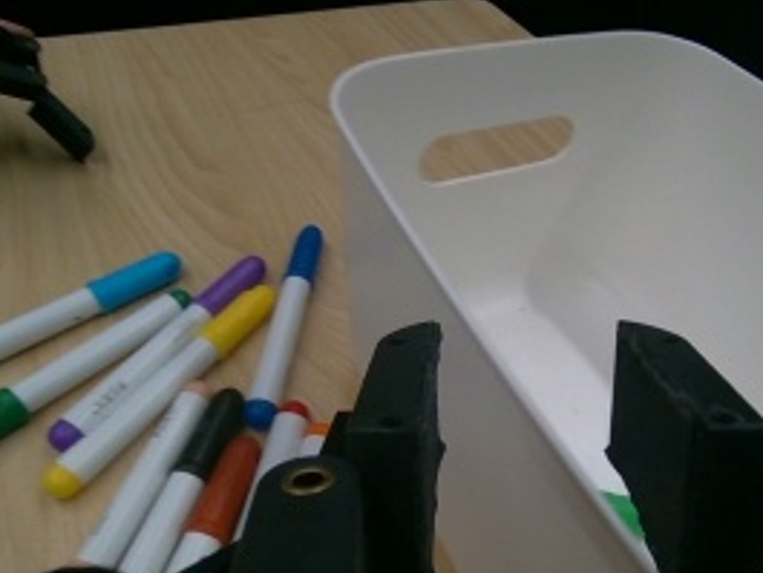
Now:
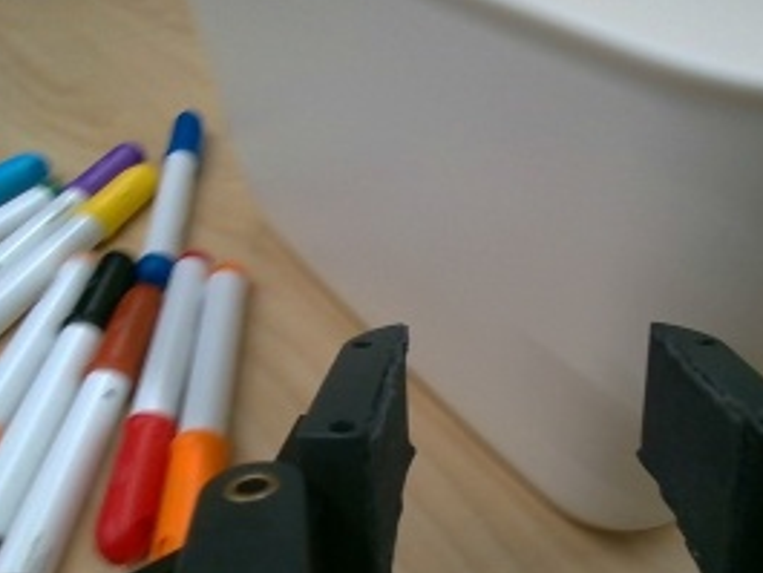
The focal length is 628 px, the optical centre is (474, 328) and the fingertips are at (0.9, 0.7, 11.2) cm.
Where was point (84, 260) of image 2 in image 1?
[200, 394]
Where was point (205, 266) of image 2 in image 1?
[303, 423]
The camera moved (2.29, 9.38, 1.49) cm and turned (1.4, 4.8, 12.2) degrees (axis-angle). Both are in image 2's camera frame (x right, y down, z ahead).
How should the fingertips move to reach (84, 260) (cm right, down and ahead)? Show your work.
Match in image 1: (200, 394)
Lens distortion: small
Without the rotation = (200, 394) rotated by (-1.4, -4.8, -12.2) degrees = (157, 477)
Disparity in y = 477 - 260 = 217 px
Pixels from centre = 477 - 328 = 149 px
Depth = (focal length · move down - pixels from centre · move ahead) / disparity = (628 · 9.38 - 149 · 1.49) / 217 = (5890.64 - 222.01) / 217 = 5668.63 / 217 = 26.1 cm
Right of the camera = (x - centre x) · depth / focal length = (84 - 474) · 26.1 / 628 = -16.2 cm
Down from the camera = (y - centre y) · depth / focal length = (260 - 328) · 26.1 / 628 = -2.8 cm
Offset = (right, down, depth) - fingertips = (-16.2, -2.8, 26.1) - (0.9, 0.7, 11.2) = (-17.1, -3.5, 14.9) cm
Between the fingers? no
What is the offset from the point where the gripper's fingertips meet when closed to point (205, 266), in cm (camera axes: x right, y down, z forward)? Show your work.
Match in image 1: (303, 423)
Lens distortion: small
Without the rotation = (303, 423) rotated by (-1.4, -4.8, -12.2) degrees = (271, 482)
Disparity in y = 482 - 266 = 216 px
Pixels from centre = 482 - 328 = 154 px
Depth = (focal length · move down - pixels from centre · move ahead) / disparity = (628 · 9.38 - 154 · 1.49) / 216 = (5890.64 - 229.46) / 216 = 5661.18 / 216 = 26.2 cm
Right of the camera = (x - centre x) · depth / focal length = (205 - 474) · 26.2 / 628 = -11.2 cm
Down from the camera = (y - centre y) · depth / focal length = (266 - 328) · 26.2 / 628 = -2.6 cm
Offset = (right, down, depth) - fingertips = (-11.2, -2.6, 26.2) - (0.9, 0.7, 11.2) = (-12.1, -3.3, 15.0) cm
Between the fingers? no
